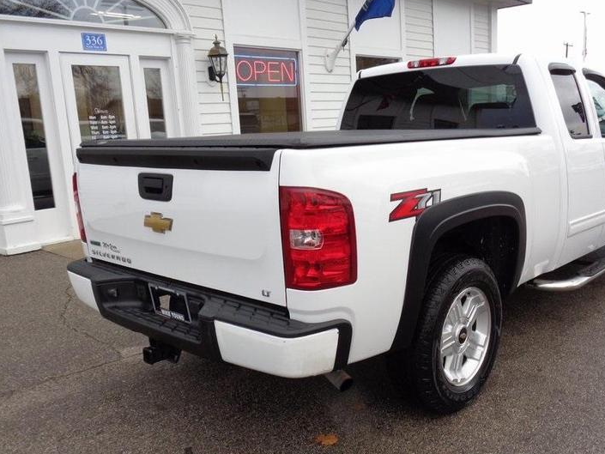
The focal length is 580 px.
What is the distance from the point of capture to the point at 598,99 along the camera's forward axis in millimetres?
4373

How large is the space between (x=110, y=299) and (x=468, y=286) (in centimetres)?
186

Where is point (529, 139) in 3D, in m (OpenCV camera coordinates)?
(1.35, -0.52, 3.35)

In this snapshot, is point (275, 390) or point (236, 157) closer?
point (236, 157)

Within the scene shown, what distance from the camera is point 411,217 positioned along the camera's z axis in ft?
8.21

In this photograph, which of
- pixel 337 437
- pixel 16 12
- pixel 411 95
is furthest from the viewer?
pixel 16 12

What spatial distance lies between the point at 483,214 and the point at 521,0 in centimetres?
1257

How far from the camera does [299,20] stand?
9746 millimetres

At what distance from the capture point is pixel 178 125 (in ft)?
28.1

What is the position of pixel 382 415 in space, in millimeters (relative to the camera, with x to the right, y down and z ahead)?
(423, 1000, 3027)

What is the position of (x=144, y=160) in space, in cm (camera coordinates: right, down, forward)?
(-76, -32, 287)

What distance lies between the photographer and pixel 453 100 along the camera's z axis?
13.0ft

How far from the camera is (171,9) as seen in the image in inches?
323

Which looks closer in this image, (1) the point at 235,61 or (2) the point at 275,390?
(2) the point at 275,390

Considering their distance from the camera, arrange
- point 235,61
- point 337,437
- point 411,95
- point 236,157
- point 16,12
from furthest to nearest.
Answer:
point 235,61 > point 16,12 > point 411,95 > point 337,437 > point 236,157

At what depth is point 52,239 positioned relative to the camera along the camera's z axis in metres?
7.59

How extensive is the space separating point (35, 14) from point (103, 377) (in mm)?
5216

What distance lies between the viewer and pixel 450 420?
2.95m

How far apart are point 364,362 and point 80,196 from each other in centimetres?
202

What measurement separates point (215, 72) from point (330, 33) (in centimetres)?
278

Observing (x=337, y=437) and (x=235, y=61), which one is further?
(x=235, y=61)

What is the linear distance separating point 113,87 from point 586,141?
6160 millimetres

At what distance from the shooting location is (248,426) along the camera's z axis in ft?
9.90
